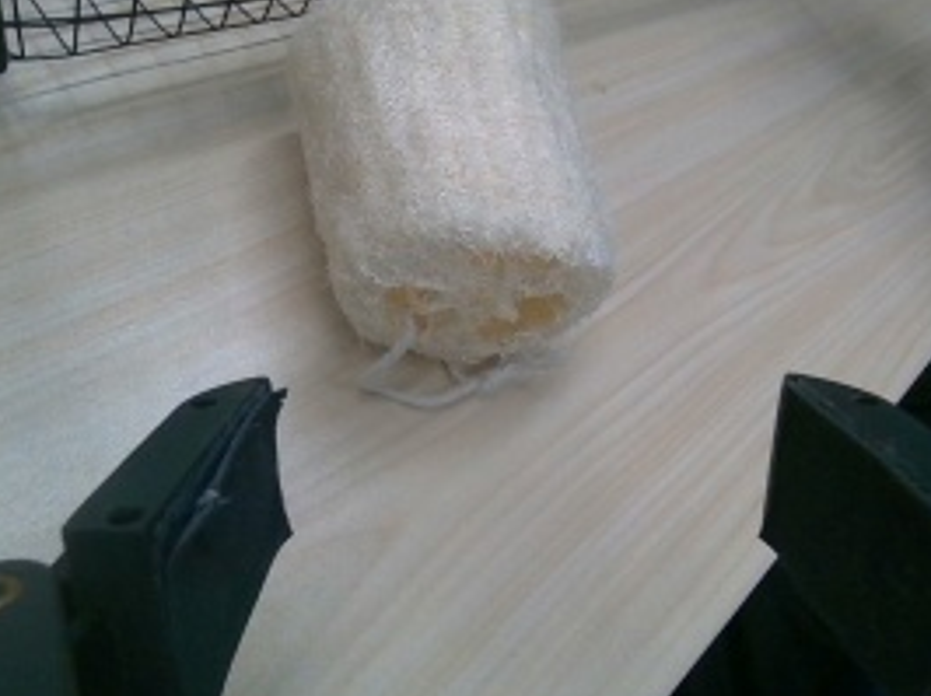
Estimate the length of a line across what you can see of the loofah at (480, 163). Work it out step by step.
True size ~ 5.8 cm
Endpoints: (313, 207), (577, 138)
Size in the image = sqrt((577 - 313)**2 + (207 - 138)**2) = 273 px
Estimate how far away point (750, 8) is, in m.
0.347
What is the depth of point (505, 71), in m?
0.153
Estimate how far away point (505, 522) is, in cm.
17.7
